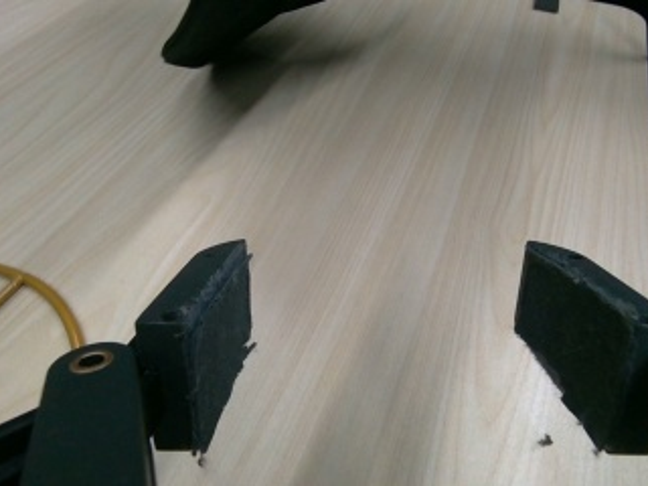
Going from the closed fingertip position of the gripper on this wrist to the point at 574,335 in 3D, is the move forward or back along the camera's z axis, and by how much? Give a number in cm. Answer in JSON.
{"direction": "back", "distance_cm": 3.1}

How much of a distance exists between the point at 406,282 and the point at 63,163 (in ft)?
0.676

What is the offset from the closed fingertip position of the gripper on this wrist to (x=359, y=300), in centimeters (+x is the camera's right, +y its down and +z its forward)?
(0.1, 1.9, 9.1)

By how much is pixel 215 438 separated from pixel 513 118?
25.6 cm

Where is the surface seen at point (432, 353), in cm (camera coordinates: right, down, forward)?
(4.7, 4.8, 18.8)

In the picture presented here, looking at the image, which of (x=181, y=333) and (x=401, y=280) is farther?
(x=401, y=280)

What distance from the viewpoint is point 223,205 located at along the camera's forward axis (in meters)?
0.240

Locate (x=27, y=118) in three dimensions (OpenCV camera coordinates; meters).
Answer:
(-0.186, -0.078, 0.283)

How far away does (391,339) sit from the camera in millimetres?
193

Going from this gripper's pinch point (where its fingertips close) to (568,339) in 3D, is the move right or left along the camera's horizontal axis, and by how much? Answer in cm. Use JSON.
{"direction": "right", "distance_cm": 3.3}

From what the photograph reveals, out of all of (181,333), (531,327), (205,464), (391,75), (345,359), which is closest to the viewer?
(181,333)

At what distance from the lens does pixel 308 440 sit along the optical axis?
16.9cm

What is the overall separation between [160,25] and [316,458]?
1.115ft

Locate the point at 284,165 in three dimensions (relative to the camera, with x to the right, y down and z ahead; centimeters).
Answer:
(-2.3, -4.5, 25.8)

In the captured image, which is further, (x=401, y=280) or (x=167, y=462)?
(x=401, y=280)

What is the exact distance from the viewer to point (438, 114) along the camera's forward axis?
28.5 centimetres

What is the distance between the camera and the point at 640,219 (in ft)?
0.762

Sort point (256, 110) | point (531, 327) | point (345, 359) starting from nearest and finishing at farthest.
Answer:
point (531, 327), point (345, 359), point (256, 110)

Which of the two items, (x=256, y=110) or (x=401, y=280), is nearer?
(x=401, y=280)

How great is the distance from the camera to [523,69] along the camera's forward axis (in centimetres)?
31.7

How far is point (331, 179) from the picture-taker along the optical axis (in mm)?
251

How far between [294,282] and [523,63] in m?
0.251

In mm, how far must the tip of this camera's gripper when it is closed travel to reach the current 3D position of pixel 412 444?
90

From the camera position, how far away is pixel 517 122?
0.281 meters

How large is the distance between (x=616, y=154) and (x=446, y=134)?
106 millimetres

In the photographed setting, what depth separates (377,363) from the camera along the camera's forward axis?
7.34 inches
